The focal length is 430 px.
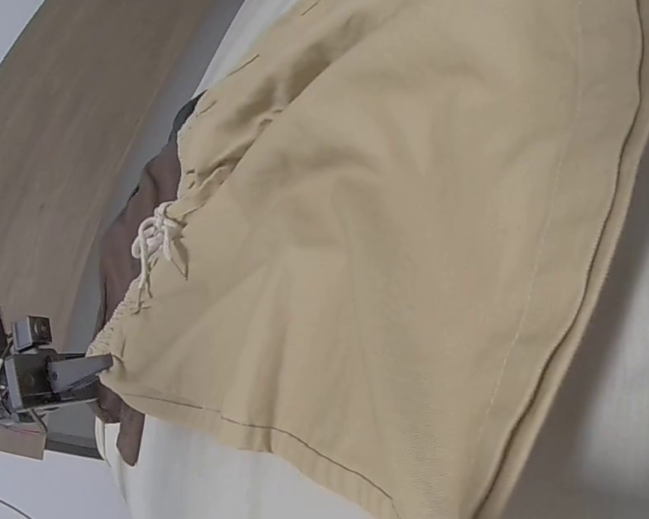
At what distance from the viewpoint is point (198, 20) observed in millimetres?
1180

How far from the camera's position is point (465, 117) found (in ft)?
0.466

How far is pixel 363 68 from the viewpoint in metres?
0.191

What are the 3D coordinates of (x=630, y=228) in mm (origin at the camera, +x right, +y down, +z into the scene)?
(79, -10, 93)

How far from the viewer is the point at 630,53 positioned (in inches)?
3.63

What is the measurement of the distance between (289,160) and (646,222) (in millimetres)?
186

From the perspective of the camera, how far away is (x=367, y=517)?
143 mm

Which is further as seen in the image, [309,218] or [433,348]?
[309,218]

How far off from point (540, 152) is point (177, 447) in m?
0.367

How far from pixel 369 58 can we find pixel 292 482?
19.7 centimetres

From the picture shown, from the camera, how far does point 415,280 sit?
0.468 ft

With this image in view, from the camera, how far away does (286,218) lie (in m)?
0.236

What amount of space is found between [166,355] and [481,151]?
0.930ft

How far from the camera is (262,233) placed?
0.256 meters

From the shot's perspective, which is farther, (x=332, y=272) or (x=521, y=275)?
(x=332, y=272)

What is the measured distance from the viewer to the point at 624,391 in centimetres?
8.2

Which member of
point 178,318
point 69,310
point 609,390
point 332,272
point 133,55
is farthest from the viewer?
point 133,55

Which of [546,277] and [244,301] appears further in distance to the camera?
[244,301]

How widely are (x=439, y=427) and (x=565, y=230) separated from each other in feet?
0.215

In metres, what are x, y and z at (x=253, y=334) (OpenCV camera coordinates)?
(-0.038, 0.039, 0.232)

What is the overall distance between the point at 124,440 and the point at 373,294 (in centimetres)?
48.6

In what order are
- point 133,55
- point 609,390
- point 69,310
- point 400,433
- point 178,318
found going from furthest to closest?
point 133,55 > point 69,310 > point 178,318 > point 400,433 > point 609,390

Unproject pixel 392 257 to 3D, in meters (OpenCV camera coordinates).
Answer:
(0.024, -0.001, 0.155)
